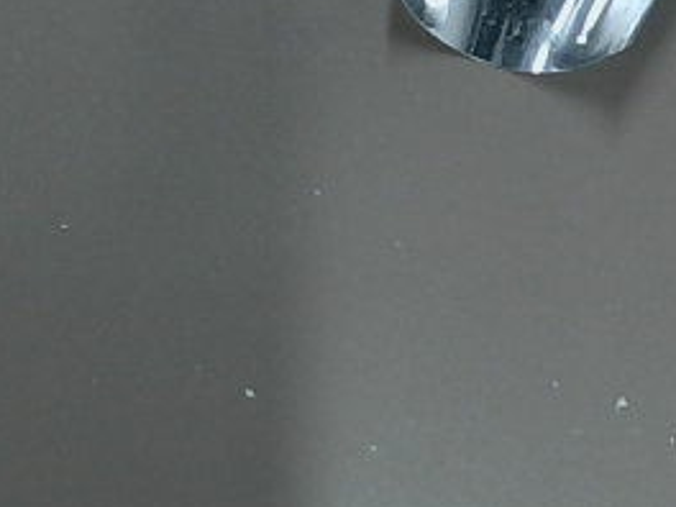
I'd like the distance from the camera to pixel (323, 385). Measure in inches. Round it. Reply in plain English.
13in, roughly.
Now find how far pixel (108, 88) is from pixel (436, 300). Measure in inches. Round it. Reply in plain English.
The distance is about 4in.
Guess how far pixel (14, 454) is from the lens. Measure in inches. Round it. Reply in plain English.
That's 14in.
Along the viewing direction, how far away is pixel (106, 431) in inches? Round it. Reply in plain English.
About 13in.
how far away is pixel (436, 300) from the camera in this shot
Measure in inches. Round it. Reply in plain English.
Close to 13in.
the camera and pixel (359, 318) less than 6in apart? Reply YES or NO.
NO
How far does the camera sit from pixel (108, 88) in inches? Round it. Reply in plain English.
13in or so.
